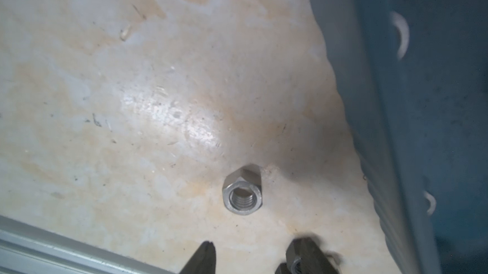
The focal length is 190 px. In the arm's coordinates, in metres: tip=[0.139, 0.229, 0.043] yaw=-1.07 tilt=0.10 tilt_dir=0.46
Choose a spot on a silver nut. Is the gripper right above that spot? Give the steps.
Silver nut: pixel (241, 190)
Spot straight below the gripper: (260, 207)
Offset right in the picture ≈ -0.012 m
Offset up in the picture ≈ 0.008 m
Picture right, in the arm's axes = (cos(yaw), sin(yaw)) = (cos(-1.07), sin(-1.07)) = (0.480, -0.877)
Picture up, in the arm's axes = (-sin(yaw), cos(yaw)) = (0.877, 0.480)
Move = offset right × picture right + offset up × picture up = -0.012 × (0.480, -0.877) + 0.008 × (0.877, 0.480) = (0.001, 0.014) m
New position = tip + move = (0.139, 0.229) + (0.001, 0.014) = (0.140, 0.243) m
Distance to move = √(0.001² + 0.014²) = 0.014 m
Lined up (within 0.02 m)? 0.014 < 0.02, so yes
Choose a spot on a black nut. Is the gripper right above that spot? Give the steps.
Black nut: pixel (293, 250)
Spot straight below the gripper: (260, 207)
Offset right in the picture ≈ 0.025 m
Offset up in the picture ≈ -0.041 m
Picture right, in the arm's axes = (cos(yaw), sin(yaw)) = (cos(-1.07), sin(-1.07)) = (0.480, -0.877)
Picture up, in the arm's axes = (-sin(yaw), cos(yaw)) = (0.877, 0.480)
Move = offset right × picture right + offset up × picture up = 0.025 × (0.480, -0.877) + (-0.041) × (0.877, 0.480) = (-0.024, -0.042) m
New position = tip + move = (0.139, 0.229) + (-0.024, -0.042) = (0.115, 0.187) m
Distance to move = √((-0.024)² + (-0.042)²) = 0.048 m
Lined up (within 0.02 m)? 0.048 ≥ 0.02, so no
